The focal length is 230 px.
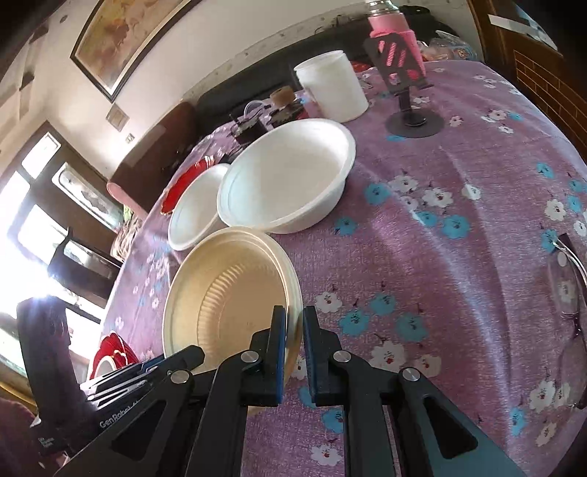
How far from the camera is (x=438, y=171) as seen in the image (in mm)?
173

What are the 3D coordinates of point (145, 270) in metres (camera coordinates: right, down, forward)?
(-0.282, 0.035, 0.376)

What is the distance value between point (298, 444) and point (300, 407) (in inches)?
1.22

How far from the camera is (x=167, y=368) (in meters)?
0.127

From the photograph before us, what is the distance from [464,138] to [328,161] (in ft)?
0.548

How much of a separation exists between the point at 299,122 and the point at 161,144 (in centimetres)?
151.4

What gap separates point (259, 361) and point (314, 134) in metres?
0.230

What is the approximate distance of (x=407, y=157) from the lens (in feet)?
0.664

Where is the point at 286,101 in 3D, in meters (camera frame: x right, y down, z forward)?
(-0.005, -0.215, 0.269)

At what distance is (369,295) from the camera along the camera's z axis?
155 millimetres

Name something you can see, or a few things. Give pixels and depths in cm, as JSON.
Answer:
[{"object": "white cup", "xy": [330, 88], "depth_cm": 25.1}, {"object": "phone stand", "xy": [407, 92], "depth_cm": 20.2}, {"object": "cream bowl", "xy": [228, 290], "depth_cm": 19.6}]

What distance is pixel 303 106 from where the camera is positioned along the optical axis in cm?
27.8

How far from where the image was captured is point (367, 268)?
166 mm

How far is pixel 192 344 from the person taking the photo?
6.89 inches

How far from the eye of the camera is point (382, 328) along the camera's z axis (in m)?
0.138

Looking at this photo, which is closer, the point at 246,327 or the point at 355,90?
the point at 246,327

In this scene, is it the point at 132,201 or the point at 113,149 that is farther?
the point at 113,149
